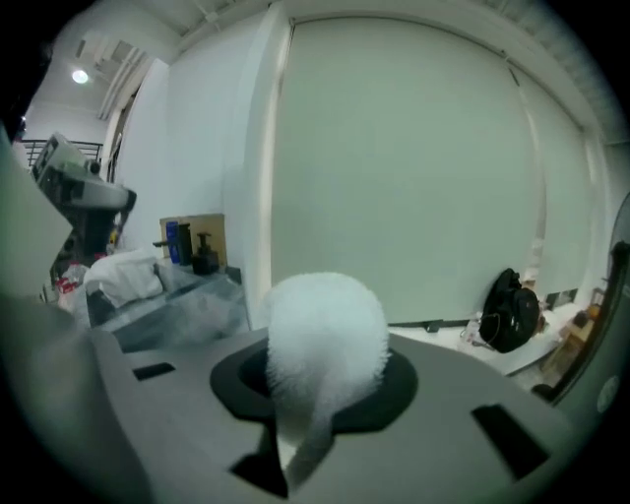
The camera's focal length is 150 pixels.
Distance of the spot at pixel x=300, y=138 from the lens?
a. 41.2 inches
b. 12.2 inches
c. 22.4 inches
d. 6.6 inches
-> c
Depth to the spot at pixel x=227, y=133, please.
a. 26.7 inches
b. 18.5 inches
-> b
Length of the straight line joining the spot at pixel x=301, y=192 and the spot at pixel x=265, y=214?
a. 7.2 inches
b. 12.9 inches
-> a
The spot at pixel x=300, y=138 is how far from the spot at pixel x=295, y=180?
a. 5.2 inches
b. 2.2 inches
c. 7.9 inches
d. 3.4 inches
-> c
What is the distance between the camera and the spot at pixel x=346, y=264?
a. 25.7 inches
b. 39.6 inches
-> a
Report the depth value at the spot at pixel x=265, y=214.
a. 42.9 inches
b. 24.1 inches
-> b
